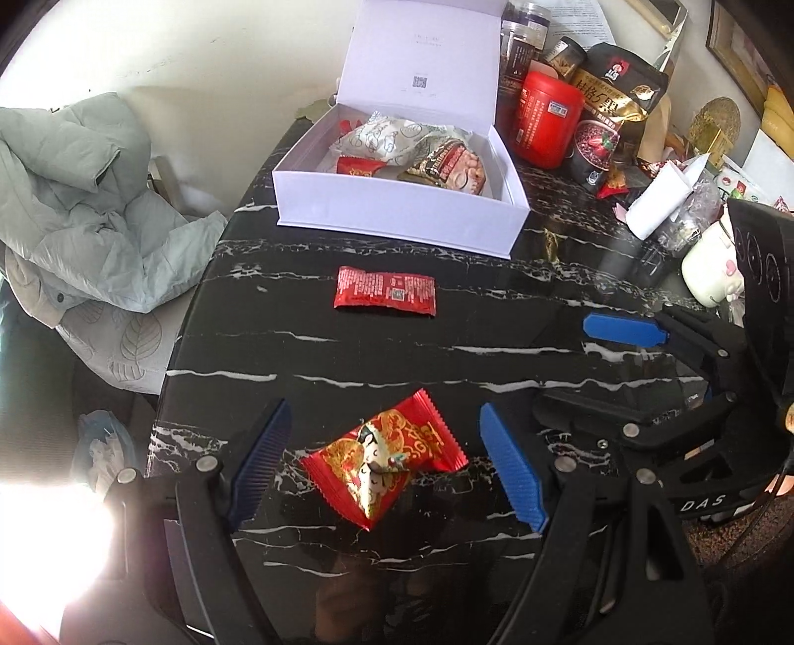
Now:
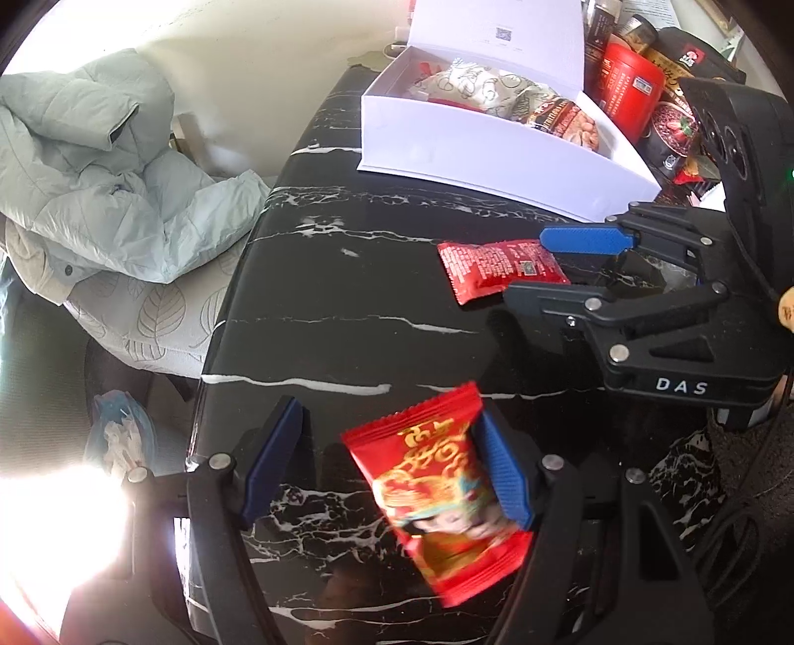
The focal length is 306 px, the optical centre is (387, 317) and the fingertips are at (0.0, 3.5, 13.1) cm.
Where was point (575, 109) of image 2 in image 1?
[461, 150]
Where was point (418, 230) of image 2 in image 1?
[311, 270]
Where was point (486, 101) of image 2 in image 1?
[386, 153]
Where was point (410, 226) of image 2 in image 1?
[306, 268]
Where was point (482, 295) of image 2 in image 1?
[349, 304]
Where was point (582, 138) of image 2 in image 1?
[467, 175]
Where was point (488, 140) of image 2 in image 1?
[368, 196]
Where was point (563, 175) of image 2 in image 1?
[436, 216]
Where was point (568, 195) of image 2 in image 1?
[442, 230]
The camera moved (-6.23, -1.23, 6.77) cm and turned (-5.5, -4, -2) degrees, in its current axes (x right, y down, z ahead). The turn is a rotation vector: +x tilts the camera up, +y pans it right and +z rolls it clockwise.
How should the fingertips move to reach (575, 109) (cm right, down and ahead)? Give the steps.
In image 1: (461, 150)
Lens distortion: too large to triangulate
Estimated depth ~ 17.6 cm
Right of the camera ~ 16.0 cm
Down from the camera ~ -17.6 cm
From the fingertips = (right, down, depth) - fingertips = (16.0, -17.6, 17.6) - (0.0, 3.5, 13.1) = (16.0, -21.1, 4.5) cm
If I closed now, would that point be between the fingertips? no
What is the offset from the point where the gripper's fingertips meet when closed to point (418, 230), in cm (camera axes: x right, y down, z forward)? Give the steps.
In image 1: (311, 270)
Lens distortion: small
Without the rotation = (311, 270) rotated by (5.5, 4, 2) degrees = (334, 238)
Parallax in x = 334 - 418 = -84 px
Pixels from centre = 334 - 387 = -53 px
Depth = (focal length * move right - pixels from centre * move ahead) / parallax = (306 * (-6.23) - (-53) * 6.77) / (-84) = (-1906.38 - (-358.81)) / (-84) = -1547.57 / (-84) = 18.4 cm
Right of the camera ~ 1.9 cm
Down from the camera ~ -5.5 cm
From the fingertips = (right, down, depth) - fingertips = (1.9, -5.5, 18.4) - (0.0, 3.5, 13.1) = (1.9, -9.0, 5.3) cm
If I closed now, would that point be between the fingertips? no
